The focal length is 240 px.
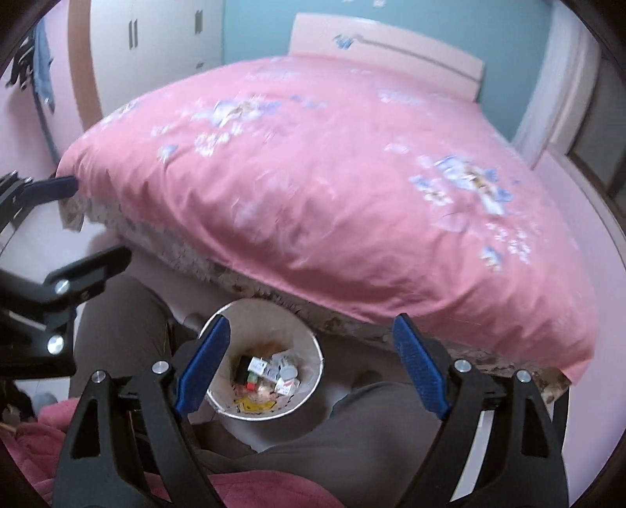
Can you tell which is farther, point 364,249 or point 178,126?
point 178,126

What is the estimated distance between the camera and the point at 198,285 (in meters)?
0.792

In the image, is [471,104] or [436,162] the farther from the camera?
[471,104]

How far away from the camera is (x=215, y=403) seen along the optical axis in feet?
1.146

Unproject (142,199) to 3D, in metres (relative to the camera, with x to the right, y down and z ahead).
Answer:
(-0.331, -0.111, 0.378)

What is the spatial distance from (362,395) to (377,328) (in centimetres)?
13.7

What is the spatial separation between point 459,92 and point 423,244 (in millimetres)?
2189

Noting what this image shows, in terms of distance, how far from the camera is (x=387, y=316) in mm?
348

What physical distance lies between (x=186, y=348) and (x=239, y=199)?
0.949 feet

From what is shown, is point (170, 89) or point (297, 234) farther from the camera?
point (170, 89)

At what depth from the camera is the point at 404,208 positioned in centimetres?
32.5

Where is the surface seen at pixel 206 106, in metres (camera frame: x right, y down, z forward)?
(-0.301, -0.433, 0.548)

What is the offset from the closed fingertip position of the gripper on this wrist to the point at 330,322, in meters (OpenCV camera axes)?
(0.037, 0.092, 0.327)

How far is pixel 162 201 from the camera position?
14.35 inches

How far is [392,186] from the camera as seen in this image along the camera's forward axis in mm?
350

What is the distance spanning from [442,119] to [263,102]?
2.249 feet

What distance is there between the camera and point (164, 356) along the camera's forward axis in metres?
0.301

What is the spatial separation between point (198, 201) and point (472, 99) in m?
2.373

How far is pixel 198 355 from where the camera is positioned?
87 millimetres

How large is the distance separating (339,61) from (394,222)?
6.696ft

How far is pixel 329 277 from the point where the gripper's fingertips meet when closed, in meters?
0.224

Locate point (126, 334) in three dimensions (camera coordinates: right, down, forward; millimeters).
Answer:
(-254, 109, 247)

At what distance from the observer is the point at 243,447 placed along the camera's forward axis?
1.047ft

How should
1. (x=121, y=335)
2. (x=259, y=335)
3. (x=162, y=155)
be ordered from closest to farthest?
(x=121, y=335) < (x=162, y=155) < (x=259, y=335)

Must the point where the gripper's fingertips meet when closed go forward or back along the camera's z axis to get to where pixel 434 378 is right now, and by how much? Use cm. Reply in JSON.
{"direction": "back", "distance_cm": 5.4}

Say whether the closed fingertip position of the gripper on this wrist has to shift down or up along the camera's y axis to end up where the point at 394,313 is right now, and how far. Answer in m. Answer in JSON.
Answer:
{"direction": "down", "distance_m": 0.050}

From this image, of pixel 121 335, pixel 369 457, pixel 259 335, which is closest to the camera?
pixel 369 457
